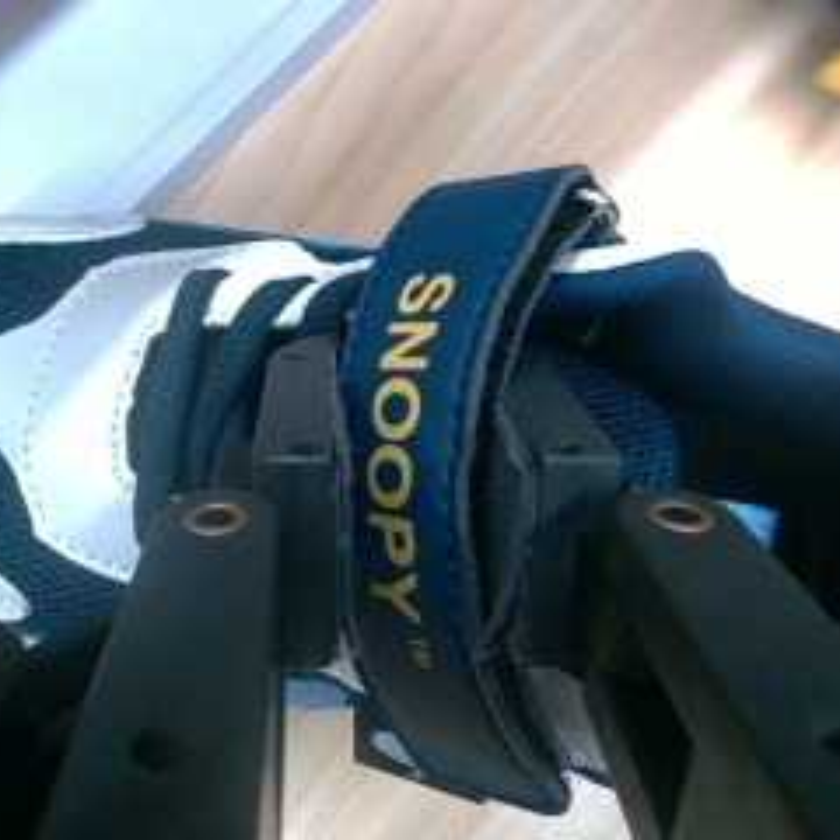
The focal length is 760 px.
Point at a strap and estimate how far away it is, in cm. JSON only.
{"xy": [481, 236], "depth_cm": 9.1}
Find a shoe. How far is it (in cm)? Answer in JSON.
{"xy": [36, 355], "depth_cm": 12.8}
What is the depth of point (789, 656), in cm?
5.7
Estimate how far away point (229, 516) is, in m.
0.077
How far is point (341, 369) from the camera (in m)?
0.096
